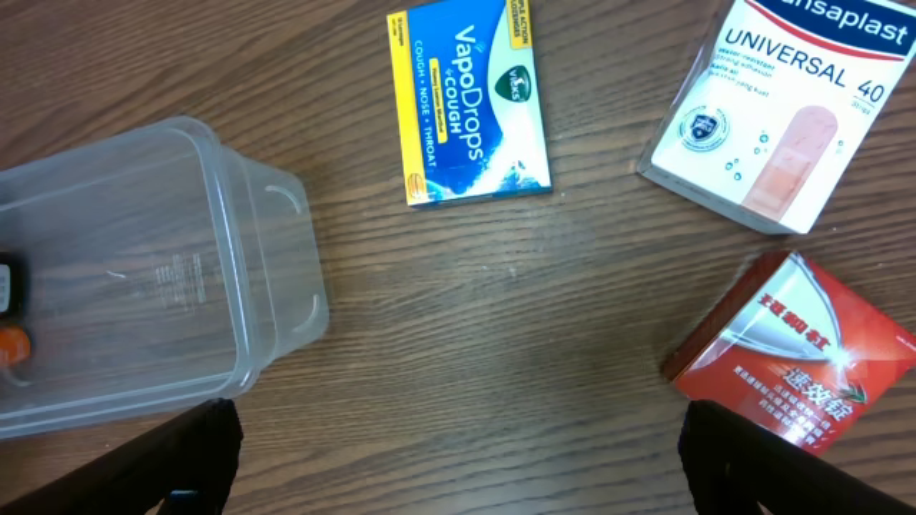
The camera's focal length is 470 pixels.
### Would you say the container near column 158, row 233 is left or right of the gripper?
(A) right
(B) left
B

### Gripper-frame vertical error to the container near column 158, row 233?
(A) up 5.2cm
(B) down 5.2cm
B

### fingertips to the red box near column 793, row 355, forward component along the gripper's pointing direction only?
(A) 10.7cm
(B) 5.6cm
A

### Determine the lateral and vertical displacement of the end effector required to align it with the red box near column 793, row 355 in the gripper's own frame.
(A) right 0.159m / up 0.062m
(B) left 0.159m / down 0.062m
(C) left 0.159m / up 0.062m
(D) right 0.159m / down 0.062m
D

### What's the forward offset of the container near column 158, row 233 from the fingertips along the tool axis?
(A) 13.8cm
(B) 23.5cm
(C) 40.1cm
B

